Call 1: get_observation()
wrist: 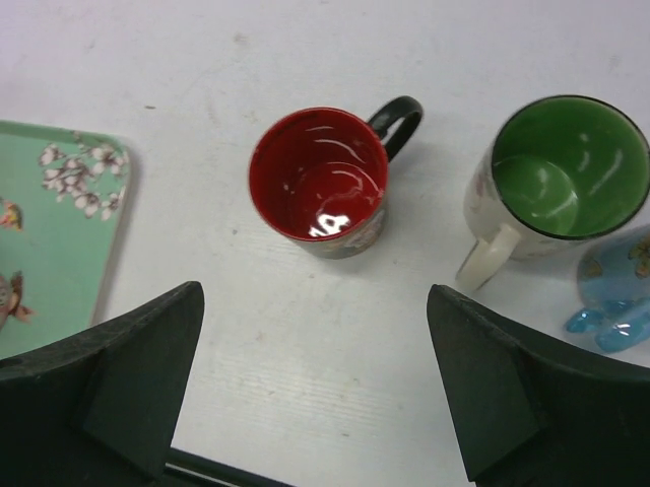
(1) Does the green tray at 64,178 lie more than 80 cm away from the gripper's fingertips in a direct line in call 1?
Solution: No.
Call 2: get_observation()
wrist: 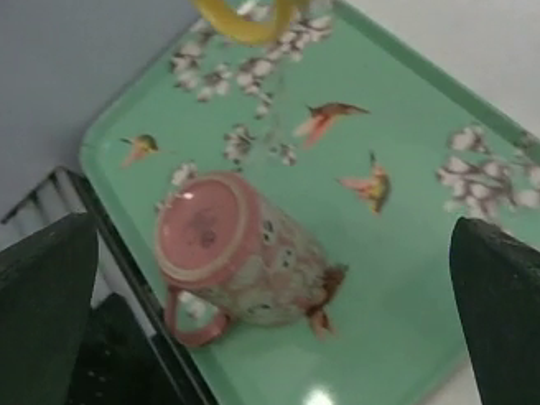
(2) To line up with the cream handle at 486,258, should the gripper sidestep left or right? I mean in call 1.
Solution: Right.
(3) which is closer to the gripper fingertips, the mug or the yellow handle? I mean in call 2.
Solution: The yellow handle.
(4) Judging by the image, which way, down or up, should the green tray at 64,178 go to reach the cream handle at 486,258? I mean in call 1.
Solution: Down.
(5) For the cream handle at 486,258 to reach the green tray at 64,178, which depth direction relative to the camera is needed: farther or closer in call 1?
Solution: Farther.
